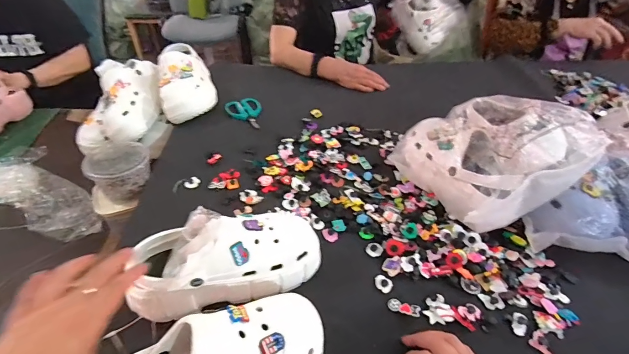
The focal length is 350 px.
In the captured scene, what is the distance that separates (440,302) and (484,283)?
8.0 cm

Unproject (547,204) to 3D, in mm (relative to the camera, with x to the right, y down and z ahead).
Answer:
(358, 42, 533)

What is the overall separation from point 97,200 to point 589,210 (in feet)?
2.761

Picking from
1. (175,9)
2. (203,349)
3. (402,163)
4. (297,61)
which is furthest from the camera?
(175,9)

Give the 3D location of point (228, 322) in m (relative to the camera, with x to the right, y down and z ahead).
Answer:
(-0.088, 0.148, 0.354)

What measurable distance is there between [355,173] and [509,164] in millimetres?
267

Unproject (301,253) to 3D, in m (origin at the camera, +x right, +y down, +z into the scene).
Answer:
(-0.017, 0.103, 0.466)

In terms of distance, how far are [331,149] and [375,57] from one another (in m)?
0.812

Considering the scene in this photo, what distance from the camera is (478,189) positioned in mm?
523

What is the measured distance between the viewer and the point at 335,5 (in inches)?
43.42

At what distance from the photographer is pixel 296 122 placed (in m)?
0.805

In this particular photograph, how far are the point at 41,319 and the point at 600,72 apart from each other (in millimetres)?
1523

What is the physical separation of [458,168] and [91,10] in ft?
5.113

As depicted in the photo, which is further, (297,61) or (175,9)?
(175,9)

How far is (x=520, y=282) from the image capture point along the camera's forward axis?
498 mm

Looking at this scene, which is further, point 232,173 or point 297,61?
point 297,61

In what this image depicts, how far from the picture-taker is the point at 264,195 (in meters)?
0.628

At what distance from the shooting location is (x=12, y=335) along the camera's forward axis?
0.862 feet

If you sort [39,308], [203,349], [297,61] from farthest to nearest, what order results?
[297,61] > [203,349] > [39,308]

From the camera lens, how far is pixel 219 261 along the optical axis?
422 mm

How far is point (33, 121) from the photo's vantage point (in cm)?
98.7

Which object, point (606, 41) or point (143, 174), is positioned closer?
point (143, 174)

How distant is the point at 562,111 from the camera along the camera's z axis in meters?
0.533
